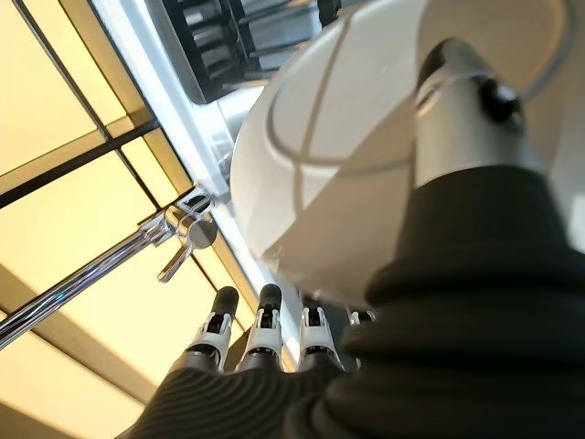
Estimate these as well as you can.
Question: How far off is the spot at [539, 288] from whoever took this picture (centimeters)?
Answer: 4.3 cm

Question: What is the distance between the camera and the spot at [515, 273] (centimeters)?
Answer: 4.3 cm

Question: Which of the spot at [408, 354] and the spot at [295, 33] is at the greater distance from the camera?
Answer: the spot at [295, 33]

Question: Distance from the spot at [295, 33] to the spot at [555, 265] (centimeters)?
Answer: 29.6 cm

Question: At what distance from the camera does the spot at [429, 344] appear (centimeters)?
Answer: 4.5 cm

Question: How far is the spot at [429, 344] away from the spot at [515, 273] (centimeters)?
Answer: 1.7 cm

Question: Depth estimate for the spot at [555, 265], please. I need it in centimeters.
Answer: 4.2 cm

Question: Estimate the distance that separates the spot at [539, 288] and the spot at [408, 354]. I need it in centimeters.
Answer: 2.2 cm

